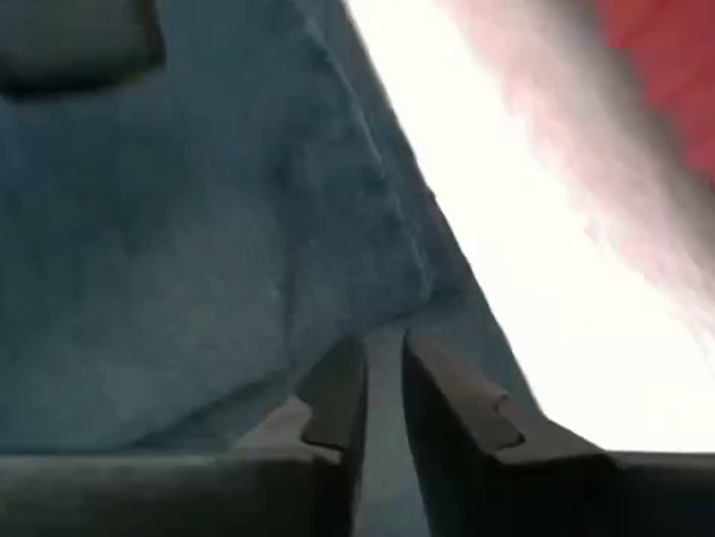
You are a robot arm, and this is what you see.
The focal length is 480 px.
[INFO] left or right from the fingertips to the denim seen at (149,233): Left
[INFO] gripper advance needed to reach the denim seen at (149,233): 8.5 centimeters
